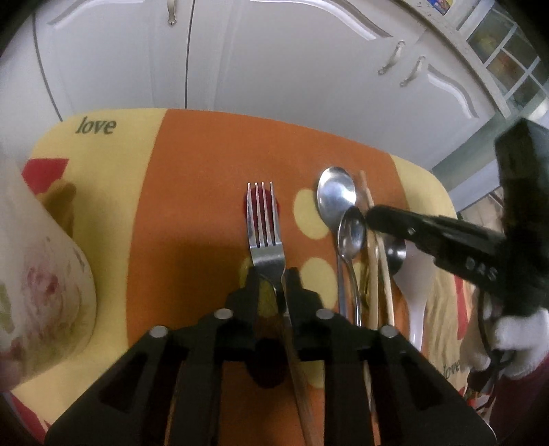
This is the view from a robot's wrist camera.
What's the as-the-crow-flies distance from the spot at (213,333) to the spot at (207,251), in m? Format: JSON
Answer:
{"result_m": 0.071}
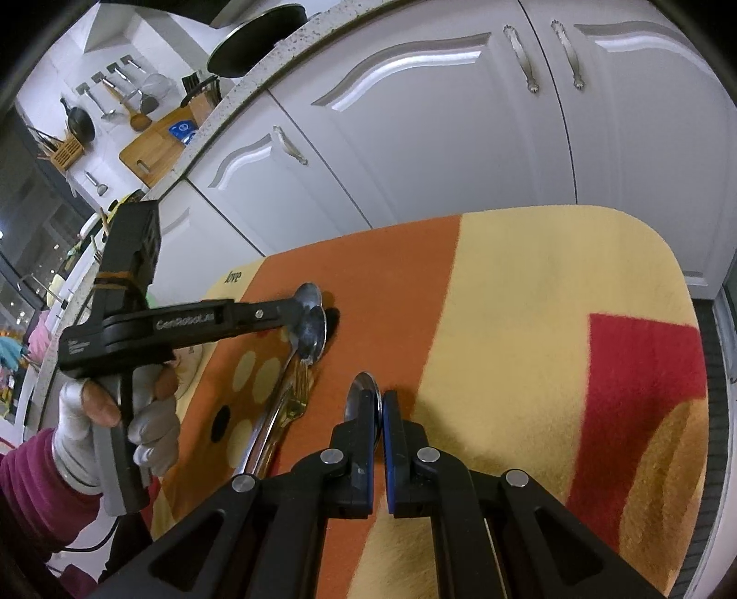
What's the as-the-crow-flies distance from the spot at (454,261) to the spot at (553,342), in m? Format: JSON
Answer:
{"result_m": 0.086}
